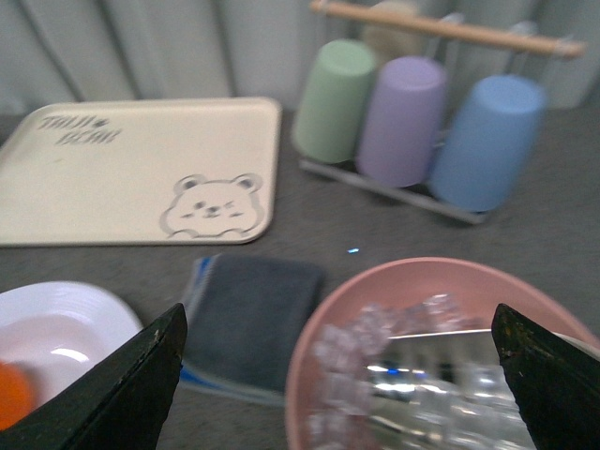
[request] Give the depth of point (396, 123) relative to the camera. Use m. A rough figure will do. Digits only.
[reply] 0.33
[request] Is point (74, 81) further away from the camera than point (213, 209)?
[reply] Yes.
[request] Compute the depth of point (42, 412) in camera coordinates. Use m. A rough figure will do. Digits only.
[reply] 0.06
